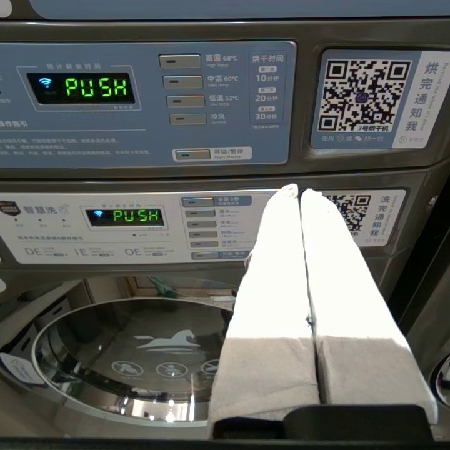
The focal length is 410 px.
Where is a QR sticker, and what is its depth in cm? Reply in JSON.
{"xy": [365, 82], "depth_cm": 30.2}
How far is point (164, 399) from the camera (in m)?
0.754
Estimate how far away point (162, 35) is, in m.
0.260
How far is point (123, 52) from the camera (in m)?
0.266
